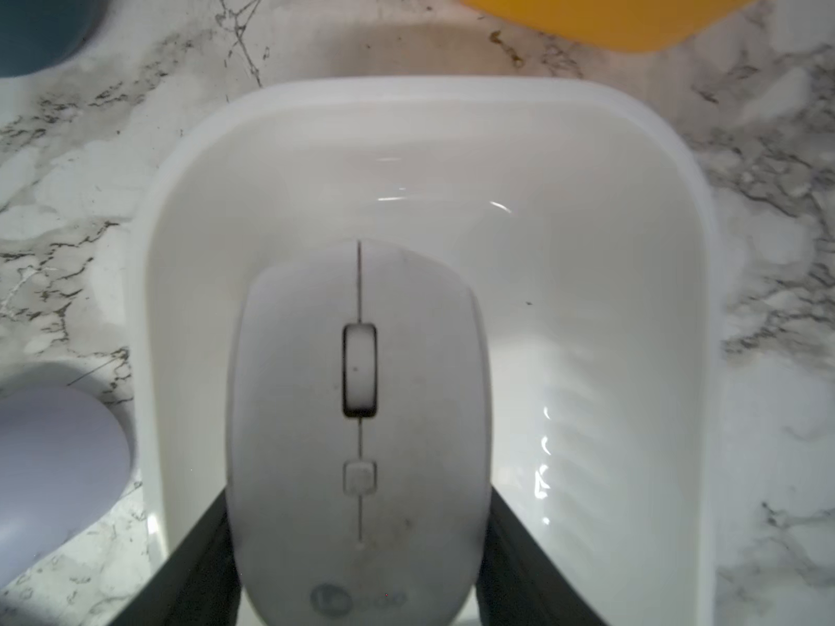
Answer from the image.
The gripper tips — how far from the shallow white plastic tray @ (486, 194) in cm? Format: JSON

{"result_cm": 12.8}

